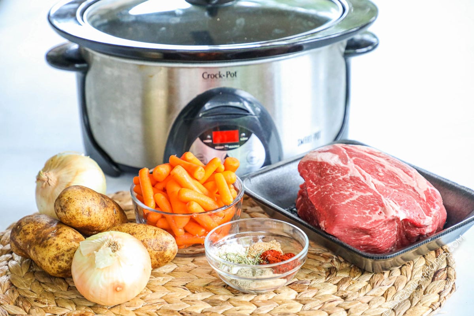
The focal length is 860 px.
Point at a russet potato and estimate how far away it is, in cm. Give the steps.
Position in the image: (46, 243)
Endpoints: (14, 225), (71, 258)
Apparent size = sqrt((71 - 14)^2 + (258 - 225)^2) = 66 px
Actual size: about 7.4 cm
Depth = focal length * actual size / apparent size = 860 * 7.4 / 66 = 96.4 cm
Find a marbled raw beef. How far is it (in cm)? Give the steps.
Position in the image: (367, 197)
Endpoints: (299, 170), (444, 223)
Apparent size = sqrt((444 - 299)^2 + (223 - 170)^2) = 154 px
Actual size: about 17.9 cm
Depth = focal length * actual size / apparent size = 860 * 17.9 / 154 = 100.0 cm
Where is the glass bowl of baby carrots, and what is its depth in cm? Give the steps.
Position in the image: (188, 198)
Endpoints: (133, 204), (243, 190)
Apparent size = sqrt((243 - 133)^2 + (204 - 190)^2) = 111 px
Actual size: about 13.1 cm
Depth = focal length * actual size / apparent size = 860 * 13.1 / 111 = 101.5 cm
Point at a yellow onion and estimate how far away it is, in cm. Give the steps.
Position in the image: (111, 268)
Endpoints: (73, 276), (149, 259)
Apparent size = sqrt((149 - 73)^2 + (276 - 259)^2) = 78 px
Actual size: about 8.4 cm
Depth = focal length * actual size / apparent size = 860 * 8.4 / 78 = 92.6 cm
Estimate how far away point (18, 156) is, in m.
1.357
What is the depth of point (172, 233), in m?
1.013
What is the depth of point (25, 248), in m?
0.978
